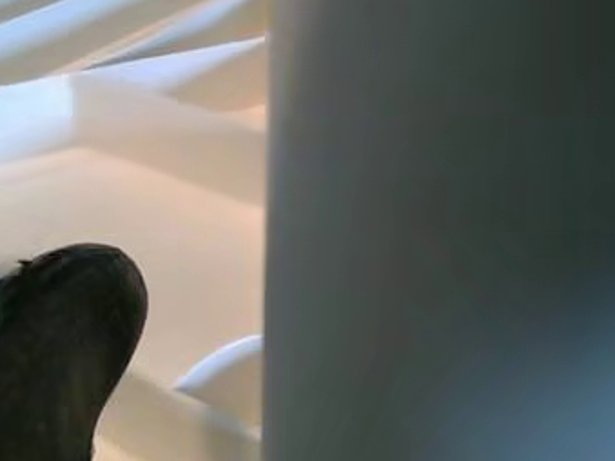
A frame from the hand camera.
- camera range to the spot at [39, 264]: 9.2 cm.
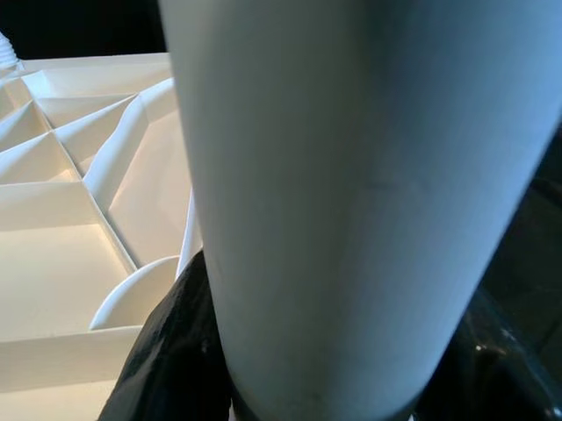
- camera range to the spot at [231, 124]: 4.7 cm.
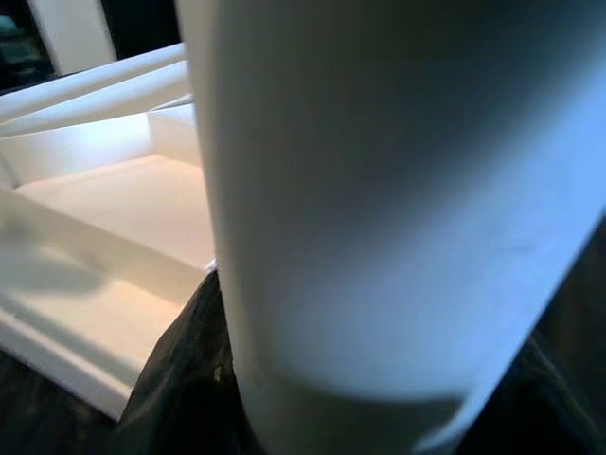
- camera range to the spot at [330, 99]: 4.3 cm.
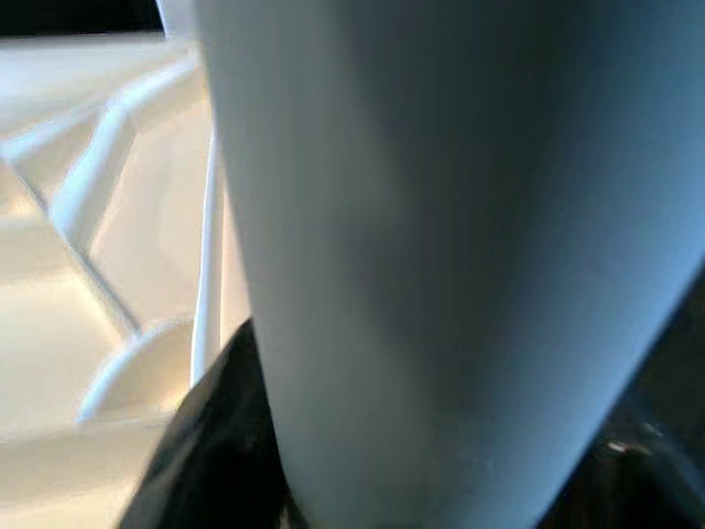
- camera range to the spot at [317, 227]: 4.7 cm.
